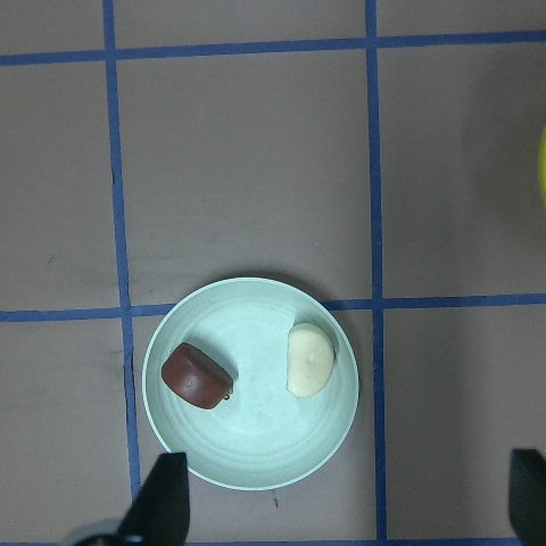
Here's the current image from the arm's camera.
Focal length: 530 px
To grab the plate at x=256, y=449, do I steer left or right? Tell me briefly.
Answer:
Left, I think.
Project the fingertip-to-plate at x=256, y=449 vector onto the approach axis: how long is it? Tell me briefly.
Answer:
Close to 13.3 in.
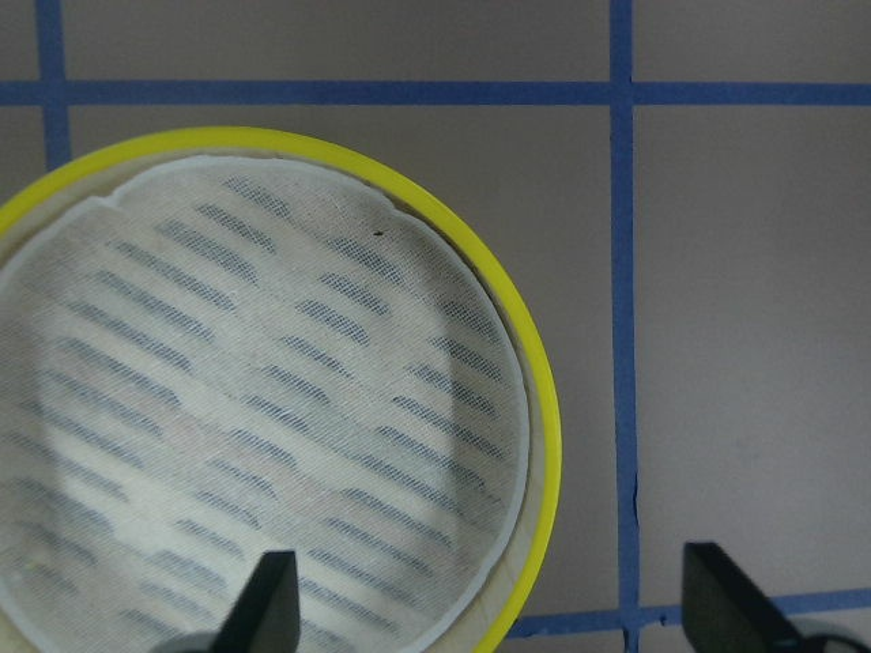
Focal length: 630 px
To grab the outer steamer tray at x=259, y=423, do I steer left or right? Tell me briefly.
Answer:
Left, I think.
Project the fingertip-to-outer steamer tray at x=259, y=423 vector onto the approach axis: how long is it? Tell me briefly.
Answer:
Close to 3.5 in.
